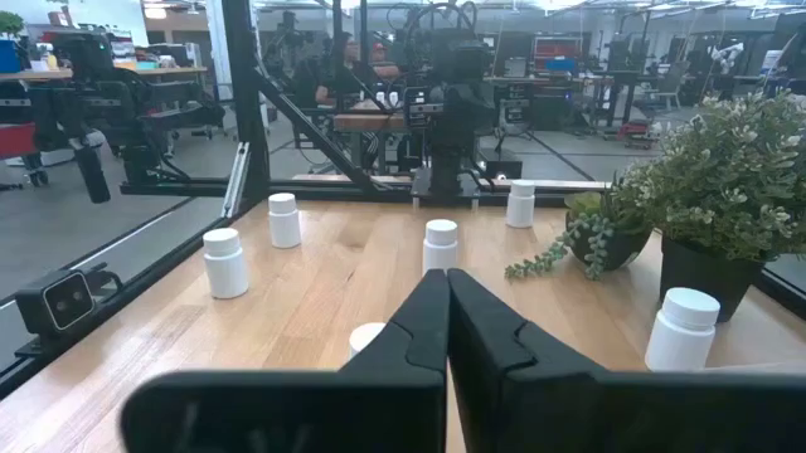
- planar TCP move to the cap at <689, 306>: 8.3 inches to the right; 4.4 inches down
- claw alignment to the white bottle at <684, 331>: 8.2 inches to the right; 5.2 inches down
- fingertips to the cap at <689, 306> along approach axis: 7.0 inches
- distance from camera to the white bottle at <684, 331>: 12.5 inches
